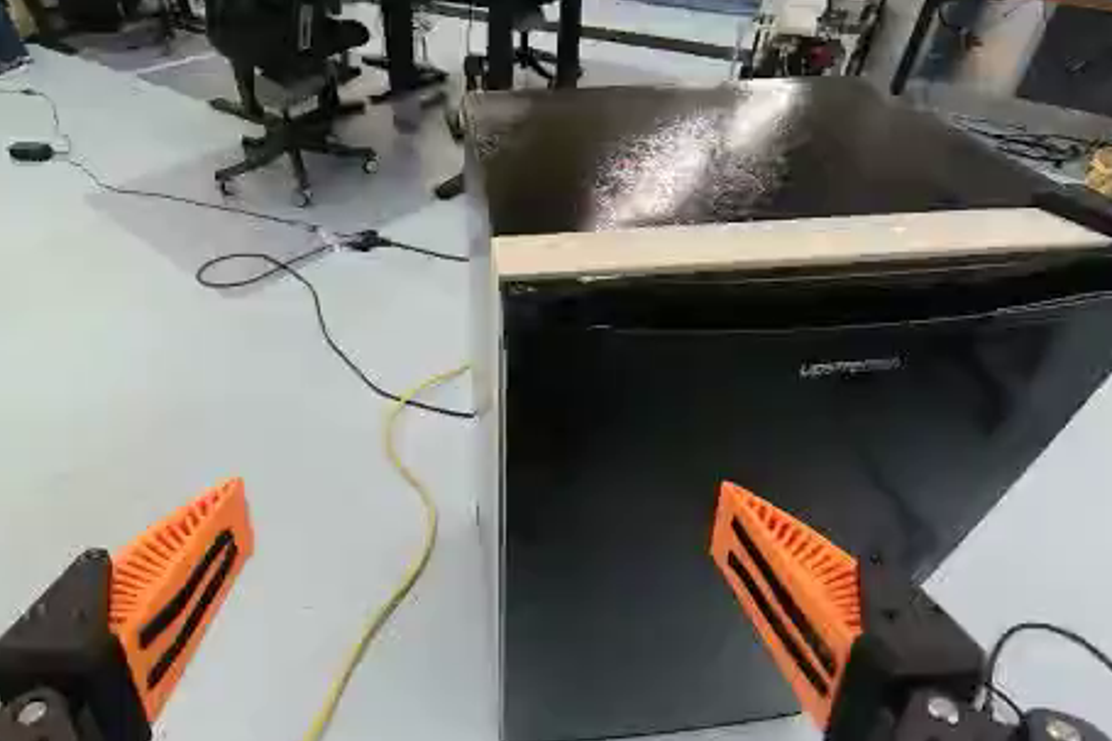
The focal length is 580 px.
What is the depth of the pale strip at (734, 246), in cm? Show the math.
Actual span: about 41.1 cm
Opposite edges: (495, 260), (1079, 226)
Span in pixels = sqrt((1079 - 495)^2 + (260 - 226)^2) = 585 px
Depth = focal length * actual span / span in pixels = 580 * 41.1 / 585 = 40.7 cm
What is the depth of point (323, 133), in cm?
258.4
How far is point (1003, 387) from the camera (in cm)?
41.6
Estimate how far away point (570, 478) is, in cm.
44.5
